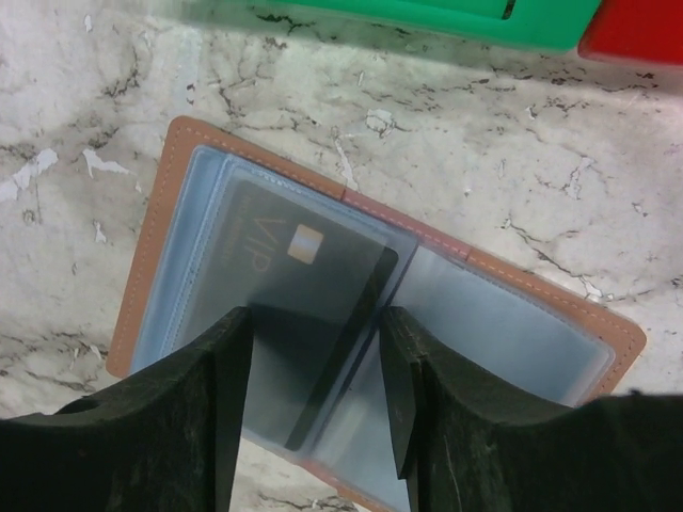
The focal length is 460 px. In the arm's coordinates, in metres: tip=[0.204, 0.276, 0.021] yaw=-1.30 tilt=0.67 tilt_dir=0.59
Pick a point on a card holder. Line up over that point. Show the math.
Card holder: pixel (336, 256)
Going straight down, the gripper lands at: (318, 314)
Error right in the image ≈ 0.006 m
Error up in the image ≈ 0.020 m
Image right, in the arm's axes = (cos(yaw), sin(yaw)) = (cos(-1.30), sin(-1.30)) = (0.267, -0.964)
Image up, in the arm's axes = (-sin(yaw), cos(yaw)) = (0.964, 0.267)
Move = error right × image right + error up × image up = 0.006 × (0.267, -0.964) + 0.020 × (0.964, 0.267) = (0.021, 0.000) m
Target = tip + move = (0.204, 0.276) + (0.021, 0.000) = (0.225, 0.276) m
Distance to move = √(0.021² + 0.000²) = 0.021 m
Lined up before moving (within 0.02 m)? 0.021 ≥ 0.02, so no
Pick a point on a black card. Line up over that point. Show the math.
Black card: pixel (292, 266)
Going straight down, the gripper lands at: (318, 314)
Error right in the image ≈ -0.009 m
Error up in the image ≈ 0.016 m
Image right, in the arm's axes = (cos(yaw), sin(yaw)) = (cos(-1.30), sin(-1.30)) = (0.267, -0.964)
Image up, in the arm's axes = (-sin(yaw), cos(yaw)) = (0.964, 0.267)
Move = error right × image right + error up × image up = -0.009 × (0.267, -0.964) + 0.016 × (0.964, 0.267) = (0.013, 0.013) m
Target = tip + move = (0.204, 0.276) + (0.013, 0.013) = (0.217, 0.289) m
Distance to move = √(0.013² + 0.013²) = 0.018 m
Lined up before moving (within 0.02 m)? 0.018 < 0.02, so yes
